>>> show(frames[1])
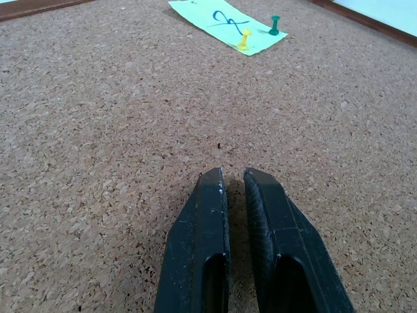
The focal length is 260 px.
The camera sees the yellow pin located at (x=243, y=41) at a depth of 177 mm.
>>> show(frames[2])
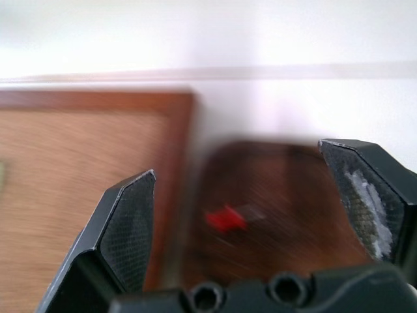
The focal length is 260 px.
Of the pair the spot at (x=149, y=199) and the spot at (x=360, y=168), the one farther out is the spot at (x=149, y=199).
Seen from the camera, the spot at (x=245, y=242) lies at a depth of 152 mm.
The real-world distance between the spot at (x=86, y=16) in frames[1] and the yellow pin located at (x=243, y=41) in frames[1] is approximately 108 mm.
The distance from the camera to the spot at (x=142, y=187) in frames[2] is 90 mm.
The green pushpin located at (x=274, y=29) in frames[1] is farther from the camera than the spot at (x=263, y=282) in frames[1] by 128 mm.
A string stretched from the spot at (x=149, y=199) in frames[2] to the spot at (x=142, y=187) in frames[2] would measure 6 mm.
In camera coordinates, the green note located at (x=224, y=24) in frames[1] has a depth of 195 mm.
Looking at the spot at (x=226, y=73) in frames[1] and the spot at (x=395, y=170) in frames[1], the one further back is the spot at (x=226, y=73) in frames[1].
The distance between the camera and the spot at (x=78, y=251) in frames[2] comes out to 60 mm.
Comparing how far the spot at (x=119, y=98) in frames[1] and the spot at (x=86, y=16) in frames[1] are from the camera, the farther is the spot at (x=86, y=16) in frames[1].
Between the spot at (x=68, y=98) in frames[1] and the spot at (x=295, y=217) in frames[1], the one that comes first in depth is the spot at (x=295, y=217) in frames[1].
